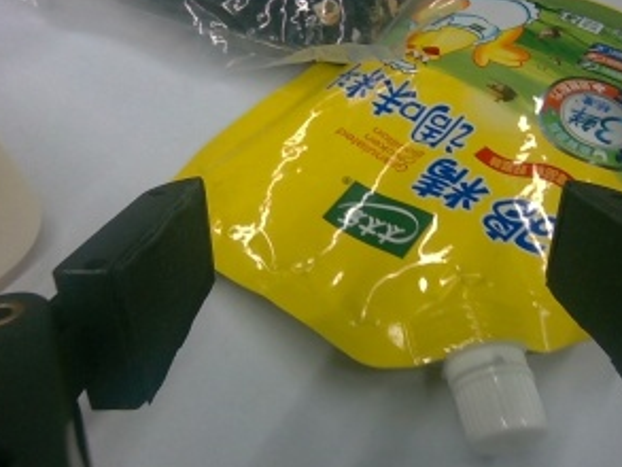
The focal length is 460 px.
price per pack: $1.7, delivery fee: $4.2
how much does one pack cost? one pack costs $1.7.
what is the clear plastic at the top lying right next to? the yellow pouch
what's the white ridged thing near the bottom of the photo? it's the screw cap on the pouch's spout.
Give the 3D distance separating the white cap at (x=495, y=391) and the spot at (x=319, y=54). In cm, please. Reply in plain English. The 3D distance between the white cap at (x=495, y=391) and the spot at (x=319, y=54) comes to 15.8 centimeters.
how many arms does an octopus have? eight arms
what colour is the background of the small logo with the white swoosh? dark green
